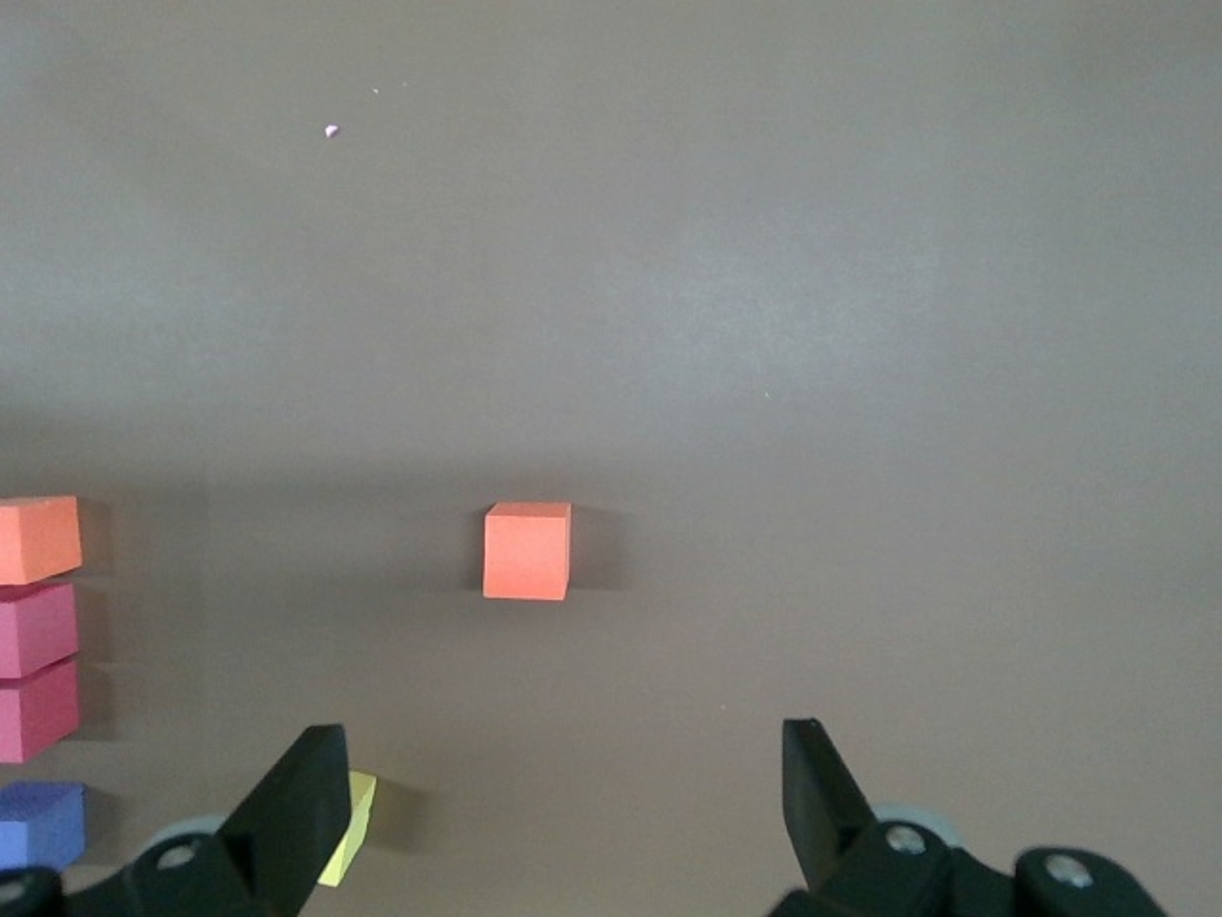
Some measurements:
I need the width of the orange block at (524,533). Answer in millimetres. 60 millimetres.
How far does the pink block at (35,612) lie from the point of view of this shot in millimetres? 570 millimetres.
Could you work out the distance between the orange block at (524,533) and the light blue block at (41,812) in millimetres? 461 millimetres.
